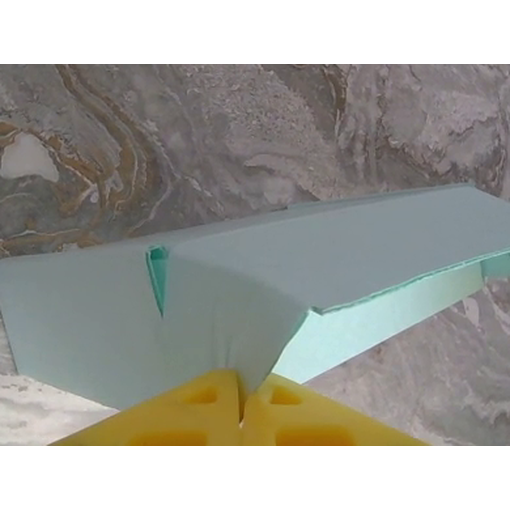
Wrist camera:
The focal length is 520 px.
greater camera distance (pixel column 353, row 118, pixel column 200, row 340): pixel column 353, row 118
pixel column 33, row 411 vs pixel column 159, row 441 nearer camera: pixel column 159, row 441
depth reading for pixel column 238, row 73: 25.8 cm
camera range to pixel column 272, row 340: 9.2 cm
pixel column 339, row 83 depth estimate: 31.7 cm
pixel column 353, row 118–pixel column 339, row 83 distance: 2.4 cm
